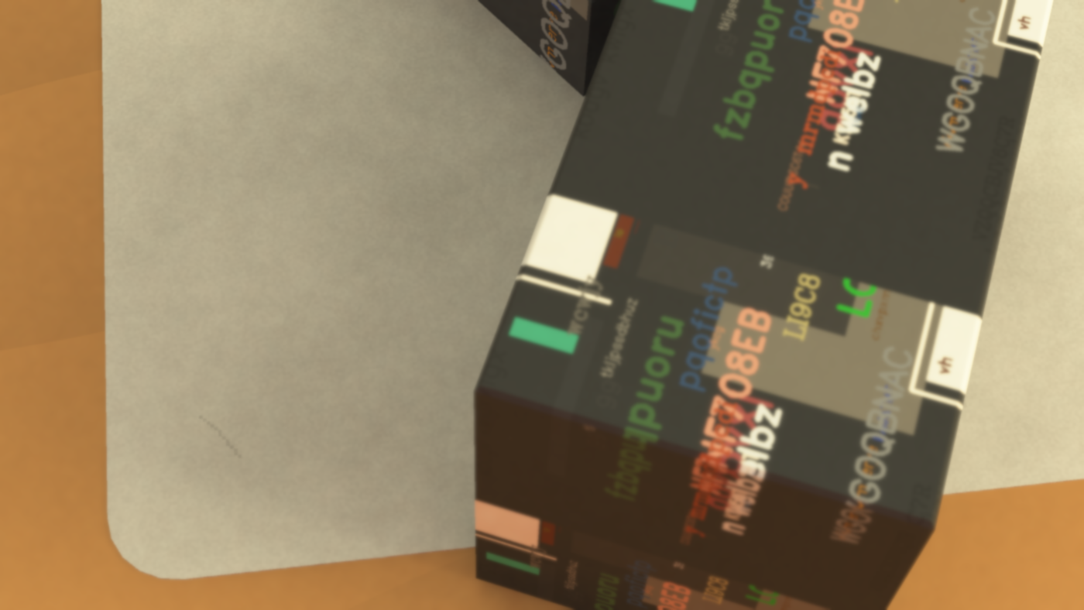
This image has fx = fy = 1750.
(1) How far into the scene is the spot at pixel (x=212, y=337), counting from the camera, in inches?
Solution: About 13.0 in from the camera.
(2) How far into the scene is the spot at pixel (x=998, y=53), counting from the camera, in inches?
Solution: About 10.7 in from the camera.
(3) How far into the scene is the spot at pixel (x=993, y=277), counting from the camera, in inches?
Solution: About 13.4 in from the camera.
(4) How far into the scene is the spot at pixel (x=985, y=238), counting from the camera, in inches?
Solution: About 10.1 in from the camera.
(5) How far into the scene is the spot at pixel (x=846, y=493), counting from the camera, in inches?
Solution: About 9.3 in from the camera.
